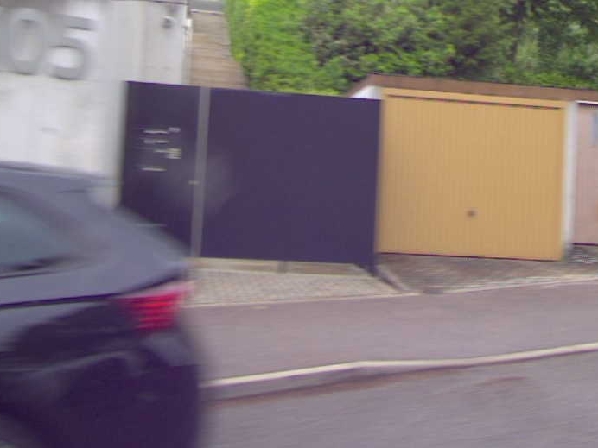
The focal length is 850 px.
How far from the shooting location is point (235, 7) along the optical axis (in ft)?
75.5

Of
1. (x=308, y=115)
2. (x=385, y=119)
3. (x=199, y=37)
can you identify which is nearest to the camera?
(x=308, y=115)

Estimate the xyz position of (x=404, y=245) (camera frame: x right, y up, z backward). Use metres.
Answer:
(1.44, -0.28, -11.65)

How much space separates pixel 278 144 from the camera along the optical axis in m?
10.4

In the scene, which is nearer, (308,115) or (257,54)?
(308,115)

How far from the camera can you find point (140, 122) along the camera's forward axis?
10117mm

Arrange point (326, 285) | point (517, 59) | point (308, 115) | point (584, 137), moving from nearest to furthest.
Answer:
point (326, 285) < point (308, 115) < point (584, 137) < point (517, 59)

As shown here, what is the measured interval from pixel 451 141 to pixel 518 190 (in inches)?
45.5

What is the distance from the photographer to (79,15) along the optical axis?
282 inches

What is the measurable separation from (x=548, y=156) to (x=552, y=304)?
164 inches

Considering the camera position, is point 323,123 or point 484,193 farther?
point 484,193

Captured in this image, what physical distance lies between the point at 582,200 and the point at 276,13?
8921 millimetres

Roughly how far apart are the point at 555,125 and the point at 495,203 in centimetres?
138

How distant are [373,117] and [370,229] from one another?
4.38ft

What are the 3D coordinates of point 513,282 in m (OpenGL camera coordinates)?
(2.33, -0.61, -9.25)

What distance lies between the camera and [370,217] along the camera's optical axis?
10601 millimetres

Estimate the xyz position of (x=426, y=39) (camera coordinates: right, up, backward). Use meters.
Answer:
(2.82, 3.93, -18.45)

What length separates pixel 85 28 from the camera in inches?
284

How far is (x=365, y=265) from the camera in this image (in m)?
11.1

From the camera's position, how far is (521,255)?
458 inches

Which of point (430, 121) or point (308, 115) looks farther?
point (430, 121)

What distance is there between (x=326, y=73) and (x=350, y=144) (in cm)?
649

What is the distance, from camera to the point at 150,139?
33.2 ft
